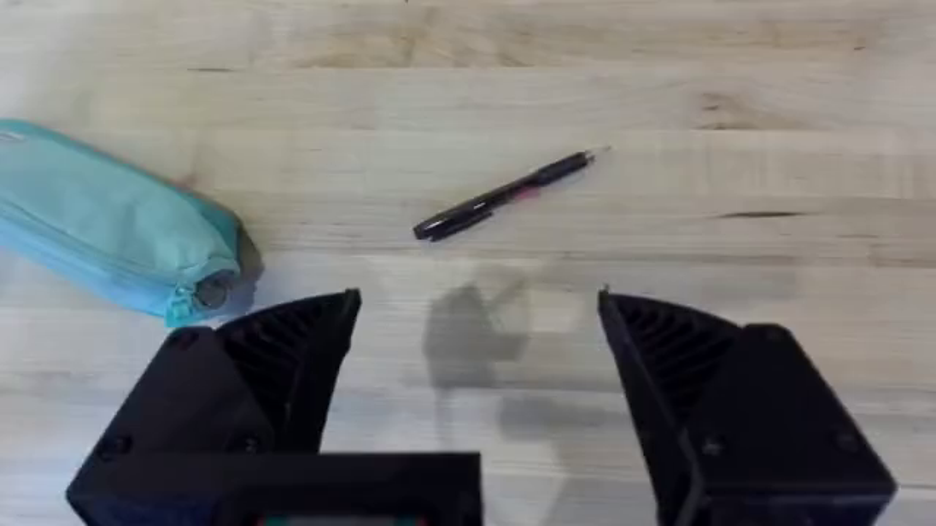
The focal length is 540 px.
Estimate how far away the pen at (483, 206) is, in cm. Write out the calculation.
Real size ≈ 13.8 cm
Edge pixels: (414, 237), (596, 157)
Apparent size = √((596 - 414)² + (237 - 157)²) = 199 px
Distance from the camera = focal length · real size / apparent size = 540 · 13.8 / 199 = 37.4 cm
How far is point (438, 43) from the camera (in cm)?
38.8
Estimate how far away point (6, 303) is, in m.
0.402
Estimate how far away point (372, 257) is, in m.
0.380
